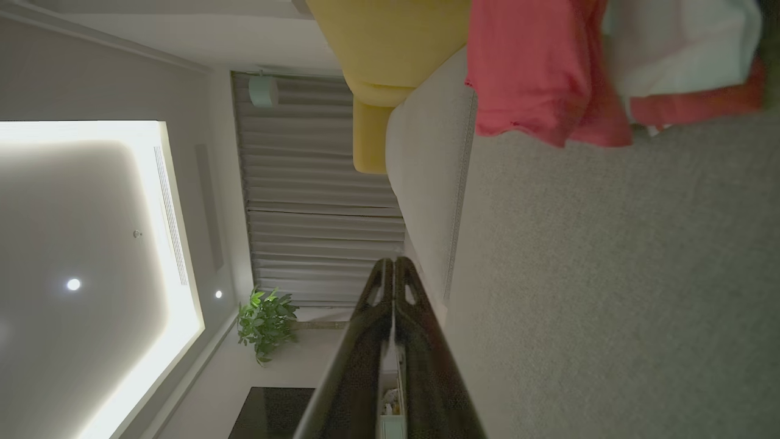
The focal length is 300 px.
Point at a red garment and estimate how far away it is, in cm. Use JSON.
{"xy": [537, 80], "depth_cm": 13.1}
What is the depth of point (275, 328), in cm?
334.9
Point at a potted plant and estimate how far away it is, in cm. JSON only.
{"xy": [266, 314], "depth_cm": 337.8}
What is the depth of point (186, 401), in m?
2.77
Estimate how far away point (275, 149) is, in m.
3.54
